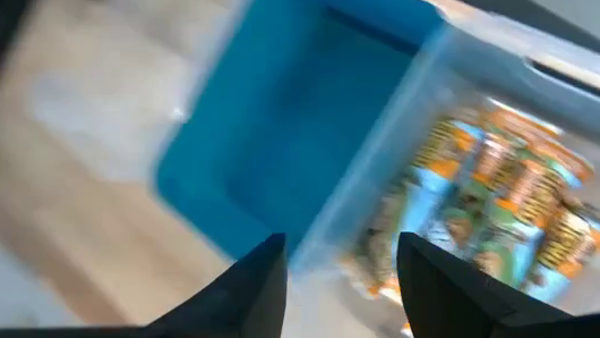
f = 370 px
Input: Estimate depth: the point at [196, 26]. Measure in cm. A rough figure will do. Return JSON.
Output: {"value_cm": 35}
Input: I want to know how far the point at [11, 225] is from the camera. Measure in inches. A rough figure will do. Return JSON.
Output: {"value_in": 16}
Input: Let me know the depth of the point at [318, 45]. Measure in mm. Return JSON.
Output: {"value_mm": 295}
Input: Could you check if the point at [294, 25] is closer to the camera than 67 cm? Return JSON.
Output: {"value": true}
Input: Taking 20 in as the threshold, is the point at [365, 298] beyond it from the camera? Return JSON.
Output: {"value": false}
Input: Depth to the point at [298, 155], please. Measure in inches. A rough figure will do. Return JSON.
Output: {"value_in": 11}
